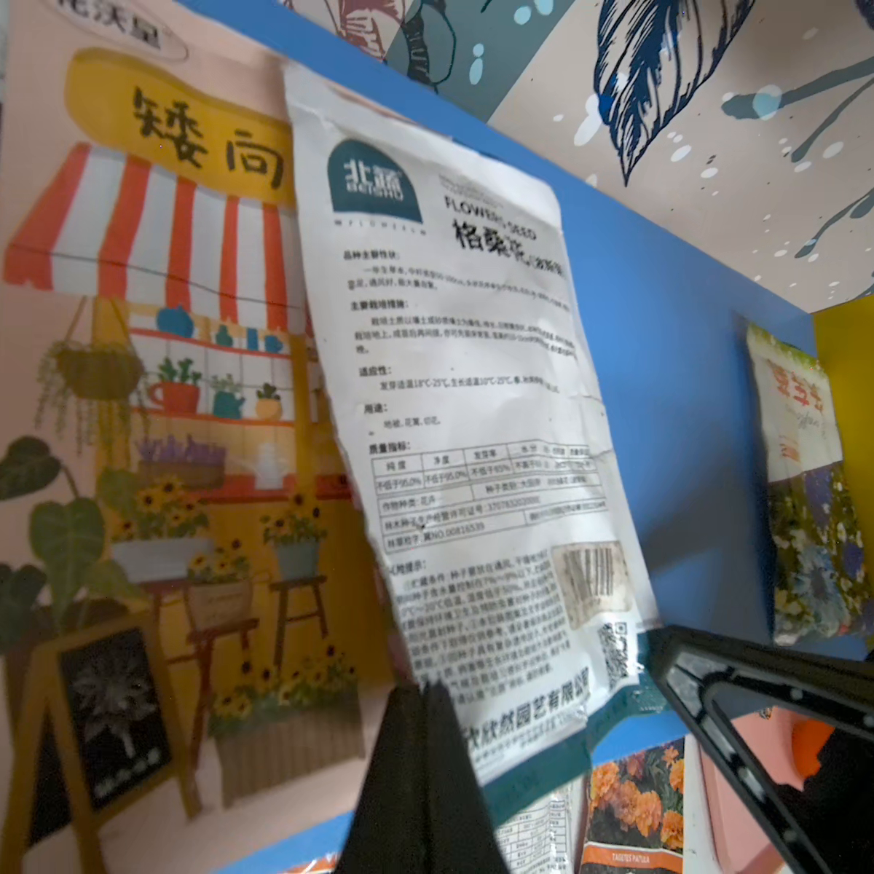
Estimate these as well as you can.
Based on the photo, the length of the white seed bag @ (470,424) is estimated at 16.5 centimetres.
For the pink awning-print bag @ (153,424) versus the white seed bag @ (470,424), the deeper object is the white seed bag.
